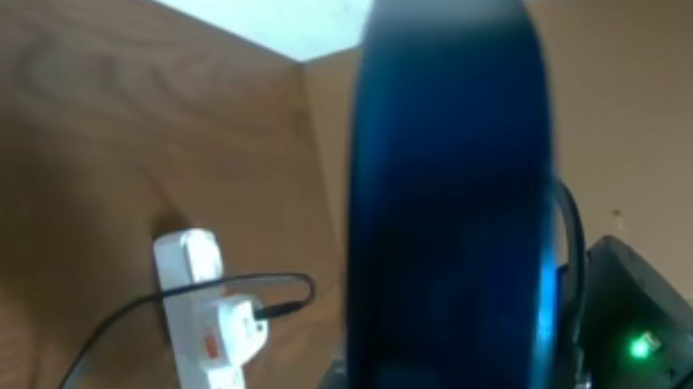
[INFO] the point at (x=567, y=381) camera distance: 25.4 cm
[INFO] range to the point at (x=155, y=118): 62.4 cm
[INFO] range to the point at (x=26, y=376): 43.8 cm
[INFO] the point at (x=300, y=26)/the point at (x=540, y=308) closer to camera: The point at (x=540, y=308)
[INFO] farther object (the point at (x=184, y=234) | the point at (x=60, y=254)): The point at (x=184, y=234)
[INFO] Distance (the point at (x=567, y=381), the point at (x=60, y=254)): 34.4 cm
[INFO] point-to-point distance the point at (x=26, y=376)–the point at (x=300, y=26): 52.3 cm
